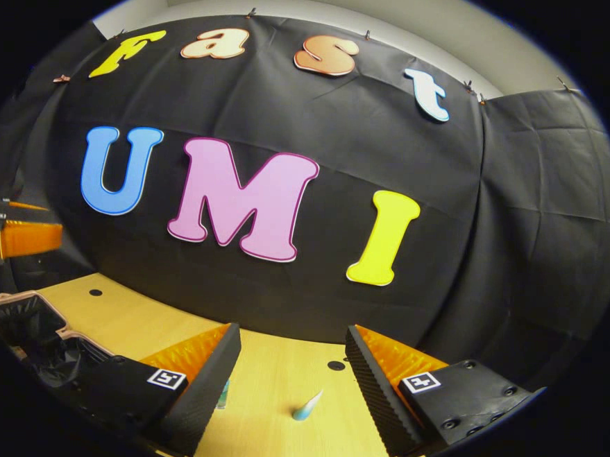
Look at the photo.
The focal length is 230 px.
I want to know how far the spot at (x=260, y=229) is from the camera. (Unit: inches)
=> 22.1 inches
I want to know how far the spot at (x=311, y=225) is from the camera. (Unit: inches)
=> 22.8 inches
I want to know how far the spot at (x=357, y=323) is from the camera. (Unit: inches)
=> 25.7 inches
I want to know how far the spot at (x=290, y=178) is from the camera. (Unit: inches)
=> 21.6 inches
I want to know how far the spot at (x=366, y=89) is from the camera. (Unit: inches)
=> 21.9 inches
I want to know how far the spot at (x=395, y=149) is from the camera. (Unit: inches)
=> 23.1 inches
